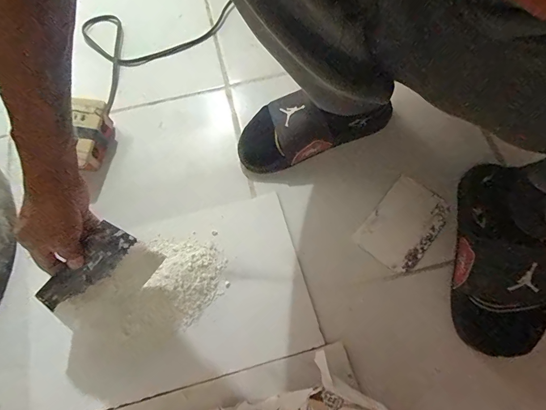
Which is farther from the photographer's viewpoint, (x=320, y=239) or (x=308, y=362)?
(x=320, y=239)

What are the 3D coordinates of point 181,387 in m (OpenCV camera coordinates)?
(-0.120, 0.239, 0.430)

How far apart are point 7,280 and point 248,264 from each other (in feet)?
1.171

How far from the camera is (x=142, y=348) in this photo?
1.448 ft

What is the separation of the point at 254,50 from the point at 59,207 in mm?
458

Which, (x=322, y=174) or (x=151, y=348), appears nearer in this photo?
(x=151, y=348)

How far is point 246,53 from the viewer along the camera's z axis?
63.5cm

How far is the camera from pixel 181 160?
0.562 metres

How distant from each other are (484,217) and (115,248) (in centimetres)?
48.6

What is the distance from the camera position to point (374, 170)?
550mm

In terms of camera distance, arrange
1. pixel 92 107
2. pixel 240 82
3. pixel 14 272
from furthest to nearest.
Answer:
pixel 240 82
pixel 92 107
pixel 14 272

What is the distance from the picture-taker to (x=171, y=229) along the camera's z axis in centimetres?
50.6

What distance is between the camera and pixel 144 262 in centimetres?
41.2

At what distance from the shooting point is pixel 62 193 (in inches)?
13.52

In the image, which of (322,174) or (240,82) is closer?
(322,174)

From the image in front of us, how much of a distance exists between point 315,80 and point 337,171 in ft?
0.623

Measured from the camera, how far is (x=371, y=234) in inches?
20.15

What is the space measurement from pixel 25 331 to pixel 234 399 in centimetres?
30.8

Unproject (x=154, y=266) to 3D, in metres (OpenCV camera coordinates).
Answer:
(-0.152, 0.079, 0.420)

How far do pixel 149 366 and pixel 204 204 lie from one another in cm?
24.2

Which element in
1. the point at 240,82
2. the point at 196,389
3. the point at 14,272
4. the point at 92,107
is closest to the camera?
the point at 196,389

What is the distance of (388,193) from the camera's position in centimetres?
53.5

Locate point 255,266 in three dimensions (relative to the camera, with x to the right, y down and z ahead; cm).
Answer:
(-2.6, 9.1, 49.0)
